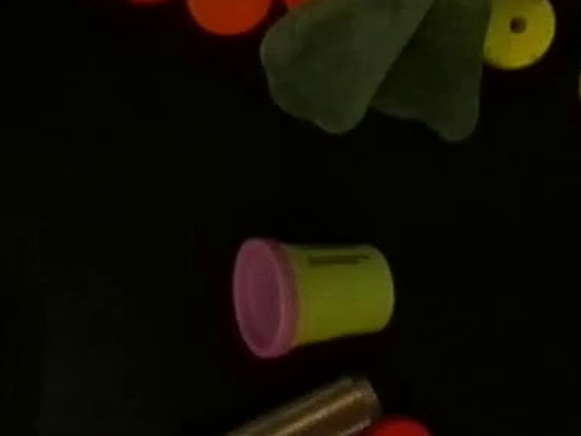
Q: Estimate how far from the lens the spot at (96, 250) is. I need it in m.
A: about 0.461 m
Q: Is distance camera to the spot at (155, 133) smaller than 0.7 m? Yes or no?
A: yes
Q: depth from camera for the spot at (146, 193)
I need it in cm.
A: about 46.1 cm
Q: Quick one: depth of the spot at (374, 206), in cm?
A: about 49.6 cm
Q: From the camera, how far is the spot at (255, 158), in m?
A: about 0.473 m
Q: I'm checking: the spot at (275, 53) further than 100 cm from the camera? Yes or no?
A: no
